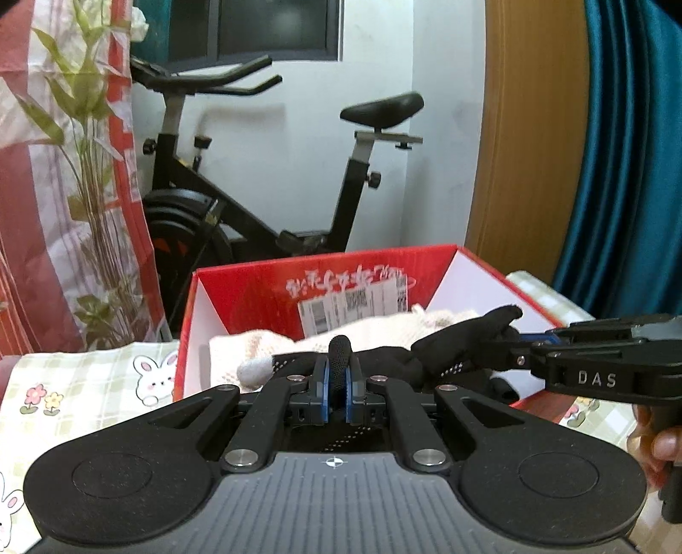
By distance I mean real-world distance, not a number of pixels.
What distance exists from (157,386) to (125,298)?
19.59 inches

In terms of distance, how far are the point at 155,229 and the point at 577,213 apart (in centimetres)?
123.8

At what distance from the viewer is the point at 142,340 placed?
29.94 inches

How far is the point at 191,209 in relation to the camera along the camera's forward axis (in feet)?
2.897

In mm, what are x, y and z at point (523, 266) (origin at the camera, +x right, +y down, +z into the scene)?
(499, -58, 744)

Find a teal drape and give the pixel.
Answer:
(618,171)

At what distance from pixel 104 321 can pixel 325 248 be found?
22.88 inches

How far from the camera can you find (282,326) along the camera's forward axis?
35.4 cm

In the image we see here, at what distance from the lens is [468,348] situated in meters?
0.193

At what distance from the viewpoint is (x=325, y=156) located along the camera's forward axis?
1144 mm

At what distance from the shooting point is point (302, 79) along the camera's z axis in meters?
0.992

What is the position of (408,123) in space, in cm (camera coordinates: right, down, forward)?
(28.3, -64.5, 110.8)

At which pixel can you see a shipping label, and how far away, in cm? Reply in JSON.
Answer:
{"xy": [354, 307], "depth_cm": 36.8}

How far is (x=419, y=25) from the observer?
0.851 m

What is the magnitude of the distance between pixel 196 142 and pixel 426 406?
958 mm

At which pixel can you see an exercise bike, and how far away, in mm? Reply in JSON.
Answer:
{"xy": [245, 219], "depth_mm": 950}

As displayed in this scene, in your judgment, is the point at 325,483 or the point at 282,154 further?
the point at 282,154

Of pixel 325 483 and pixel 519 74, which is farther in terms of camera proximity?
pixel 519 74

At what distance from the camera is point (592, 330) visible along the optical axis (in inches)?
6.40

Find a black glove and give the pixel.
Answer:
(397, 362)

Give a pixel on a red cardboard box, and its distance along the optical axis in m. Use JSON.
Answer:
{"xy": [256, 294], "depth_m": 0.327}
